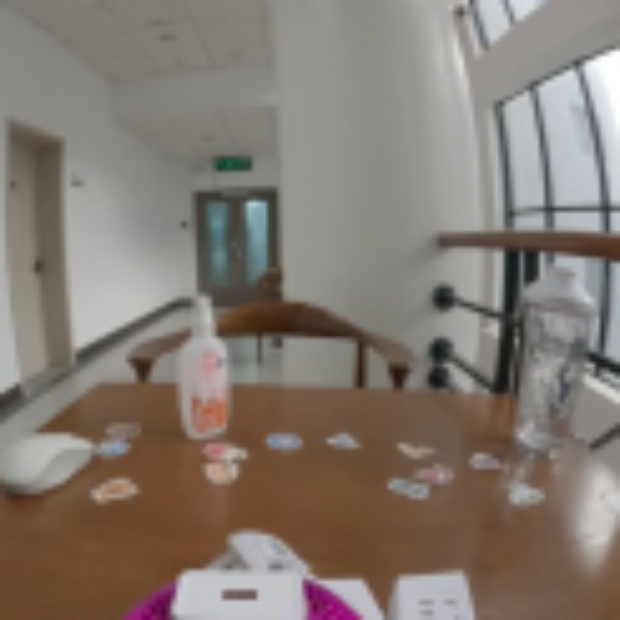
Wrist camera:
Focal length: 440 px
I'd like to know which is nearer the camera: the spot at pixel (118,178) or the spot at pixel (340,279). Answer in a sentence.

The spot at pixel (340,279) is the nearer one.

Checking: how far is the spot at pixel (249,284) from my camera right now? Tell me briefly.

Depth: 7.24 m.

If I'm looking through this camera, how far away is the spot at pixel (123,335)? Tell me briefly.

Depth: 4.67 m.

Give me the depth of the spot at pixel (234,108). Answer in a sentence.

The camera is 4.88 m from the spot at pixel (234,108).

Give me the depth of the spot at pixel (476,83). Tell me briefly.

Roughly 5.84 m.

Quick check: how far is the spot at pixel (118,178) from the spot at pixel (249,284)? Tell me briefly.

Approximately 3.03 m.

